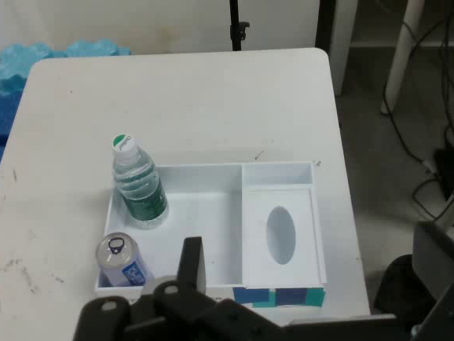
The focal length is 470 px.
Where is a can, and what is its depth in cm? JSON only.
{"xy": [122, 262], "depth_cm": 57.0}
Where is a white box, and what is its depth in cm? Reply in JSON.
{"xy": [214, 176], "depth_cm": 72.6}
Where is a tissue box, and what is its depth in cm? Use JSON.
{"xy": [280, 236], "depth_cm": 64.4}
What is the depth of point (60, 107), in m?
0.897
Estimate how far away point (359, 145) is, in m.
1.584
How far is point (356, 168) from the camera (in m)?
1.534
